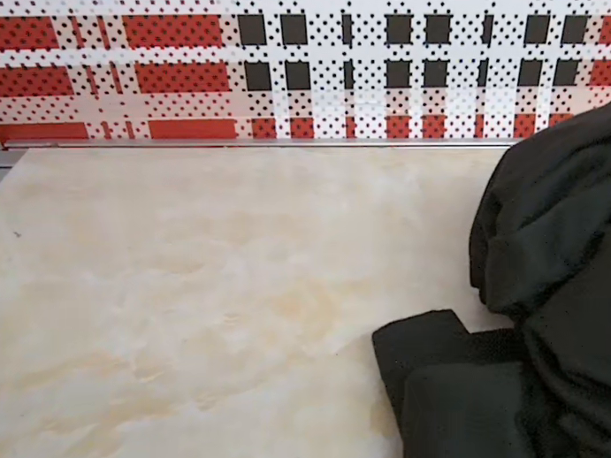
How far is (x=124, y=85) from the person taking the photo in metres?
0.50

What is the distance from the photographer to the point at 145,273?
34.6cm

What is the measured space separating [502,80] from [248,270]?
273 millimetres

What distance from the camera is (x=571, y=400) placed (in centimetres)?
17.3

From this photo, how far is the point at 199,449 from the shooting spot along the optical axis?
0.25 m

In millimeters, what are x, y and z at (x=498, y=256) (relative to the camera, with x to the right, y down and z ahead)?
(72, 10, 211)

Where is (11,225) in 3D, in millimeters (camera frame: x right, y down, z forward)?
(-169, -1, 395)

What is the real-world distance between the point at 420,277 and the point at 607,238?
0.460ft

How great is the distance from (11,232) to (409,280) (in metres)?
0.24

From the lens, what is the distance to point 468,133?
1.633 ft

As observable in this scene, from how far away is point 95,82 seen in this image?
496 mm

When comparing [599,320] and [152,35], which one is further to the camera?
[152,35]

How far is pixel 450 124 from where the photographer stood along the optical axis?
0.50 metres

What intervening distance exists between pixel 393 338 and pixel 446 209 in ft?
0.45

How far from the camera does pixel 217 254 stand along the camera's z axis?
0.35 meters

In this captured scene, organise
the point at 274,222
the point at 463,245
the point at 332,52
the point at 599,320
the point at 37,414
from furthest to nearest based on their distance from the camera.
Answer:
the point at 332,52, the point at 274,222, the point at 463,245, the point at 37,414, the point at 599,320

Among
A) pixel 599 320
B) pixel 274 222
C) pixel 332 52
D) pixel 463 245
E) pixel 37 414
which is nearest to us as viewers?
pixel 599 320

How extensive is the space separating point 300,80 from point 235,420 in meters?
0.29

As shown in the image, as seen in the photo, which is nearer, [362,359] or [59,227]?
[362,359]

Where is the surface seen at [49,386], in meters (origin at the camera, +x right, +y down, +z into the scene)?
(-0.109, 0.066, 0.287)

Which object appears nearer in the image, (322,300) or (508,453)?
(508,453)

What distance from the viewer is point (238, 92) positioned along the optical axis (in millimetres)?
494

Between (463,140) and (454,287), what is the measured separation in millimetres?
218
